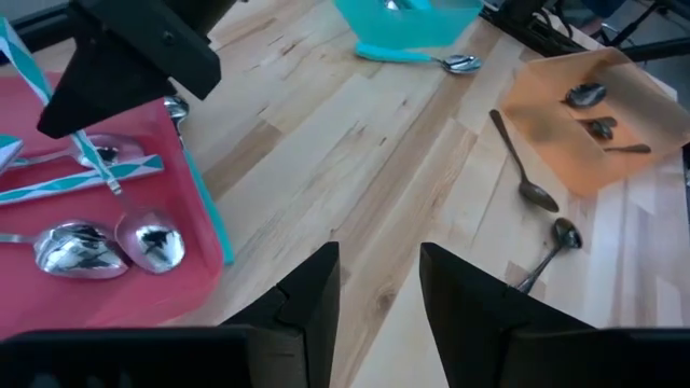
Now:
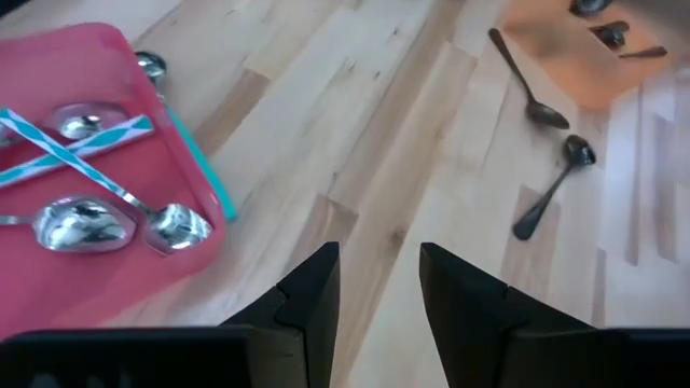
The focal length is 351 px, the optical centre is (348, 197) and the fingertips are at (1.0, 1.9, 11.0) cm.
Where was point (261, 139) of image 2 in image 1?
[267, 188]
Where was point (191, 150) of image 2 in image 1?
[199, 191]
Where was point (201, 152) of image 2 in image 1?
[208, 193]
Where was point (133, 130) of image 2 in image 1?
[143, 168]
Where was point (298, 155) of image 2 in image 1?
[300, 208]
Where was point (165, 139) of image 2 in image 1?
[176, 177]
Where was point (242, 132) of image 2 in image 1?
[250, 179]
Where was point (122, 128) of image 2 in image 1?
[134, 164]
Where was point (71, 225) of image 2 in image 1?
[69, 249]
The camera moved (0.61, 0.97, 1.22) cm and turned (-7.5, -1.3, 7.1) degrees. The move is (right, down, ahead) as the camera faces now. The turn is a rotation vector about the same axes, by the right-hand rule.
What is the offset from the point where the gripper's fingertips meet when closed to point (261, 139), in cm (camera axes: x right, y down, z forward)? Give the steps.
In image 1: (267, 188)
Lens distortion: small
Corrected for the turn = (267, 188) rotated by (7.5, 1.3, -7.1) degrees = (271, 152)
Shift in y = 152 − 139 = 13 px
Pixels from centre = 152 − 197 = -45 px
Depth = (focal length × move down − pixels from centre × move ahead) / shift = (351 × 0.97 − (-45) × 1.22) / 13 = (340.47 − (-54.9)) / 13 = 395.37 / 13 = 30.4 cm
Right of the camera = (x − centre x) × depth / focal length = (261 − 348) × 30.4 / 351 = -7.5 cm
Down from the camera = (y − centre y) × depth / focal length = (139 − 197) × 30.4 / 351 = -5.0 cm
From the fingertips = (right, down, depth) − fingertips = (-7.5, -5.0, 30.4) − (1.0, 1.9, 11.0) = (-8.5, -6.9, 19.4) cm
Between the fingers? no
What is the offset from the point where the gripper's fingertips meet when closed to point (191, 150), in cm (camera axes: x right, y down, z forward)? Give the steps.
In image 1: (199, 191)
Lens distortion: small
Corrected for the turn = (199, 191) rotated by (7.5, 1.3, -7.1) degrees = (205, 163)
Shift in x = 205 − 191 = 14 px
Pixels from centre = 205 − 348 = -143 px
Depth = (focal length × move right − pixels from centre × move ahead) / shift = (351 × 0.61 − (-143) × 1.22) / 14 = (214.11 − (-174.46)) / 14 = 388.57 / 14 = 27.8 cm
Right of the camera = (x − centre x) × depth / focal length = (191 − 348) × 27.8 / 351 = -12.4 cm
Down from the camera = (y − centre y) × depth / focal length = (150 − 197) × 27.8 / 351 = -3.7 cm
From the fingertips = (right, down, depth) − fingertips = (-12.4, -3.7, 27.8) − (1.0, 1.9, 11.0) = (-13.4, -5.6, 16.8) cm
Between the fingers? no
